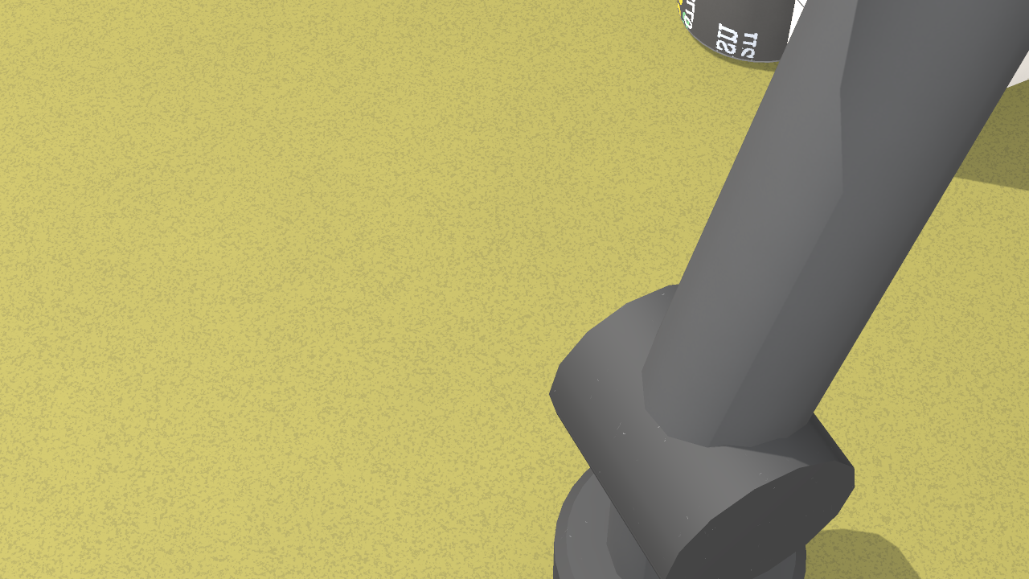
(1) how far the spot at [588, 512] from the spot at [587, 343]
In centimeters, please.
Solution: roughly 9.2 centimetres
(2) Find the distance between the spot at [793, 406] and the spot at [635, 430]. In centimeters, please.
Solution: roughly 4.9 centimetres
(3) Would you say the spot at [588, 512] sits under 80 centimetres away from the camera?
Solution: yes
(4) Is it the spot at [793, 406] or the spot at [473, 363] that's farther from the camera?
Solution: the spot at [473, 363]
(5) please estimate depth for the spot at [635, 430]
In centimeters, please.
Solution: roughly 45.1 centimetres
